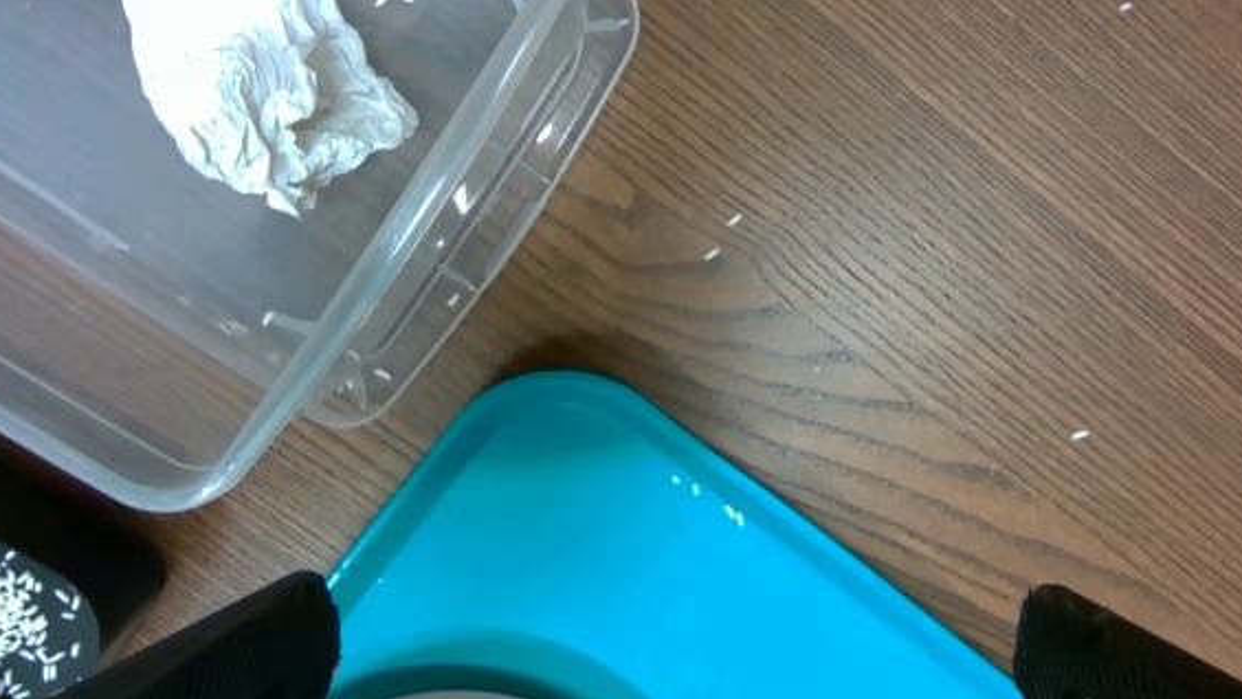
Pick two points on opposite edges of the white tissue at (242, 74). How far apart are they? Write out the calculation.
Real size ≈ 6.5 cm
Edge pixels: (165, 129), (338, 7)
Apparent size = √((338 - 165)² + (129 - 7)²) = 212 px
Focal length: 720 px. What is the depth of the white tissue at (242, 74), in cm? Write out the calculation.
Distance = focal length · real size / apparent size = 720 · 6.5 / 212 = 22.1 cm
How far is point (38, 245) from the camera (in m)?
0.253
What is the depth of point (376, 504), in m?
0.276
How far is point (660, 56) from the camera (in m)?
0.253
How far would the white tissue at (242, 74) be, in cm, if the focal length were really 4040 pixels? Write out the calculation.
Distance = focal length · real size / apparent size = 4040 · 6.5 / 212 = 123.9 cm
